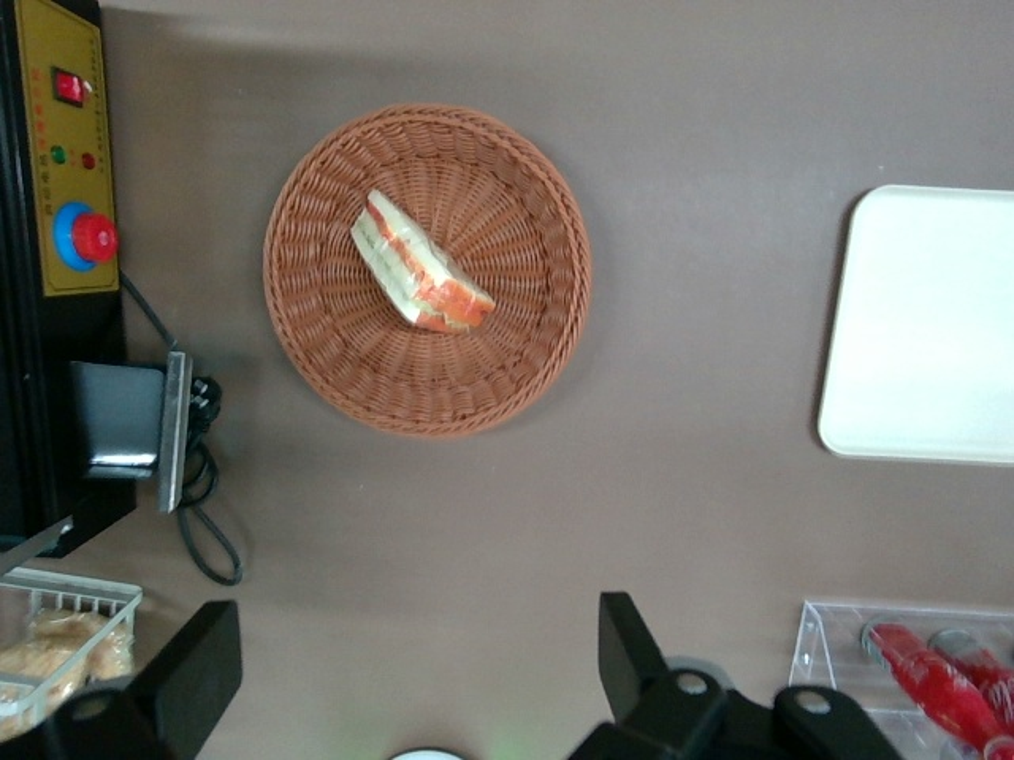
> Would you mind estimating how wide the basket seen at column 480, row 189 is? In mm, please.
about 288 millimetres
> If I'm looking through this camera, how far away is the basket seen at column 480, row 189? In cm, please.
about 56.5 centimetres
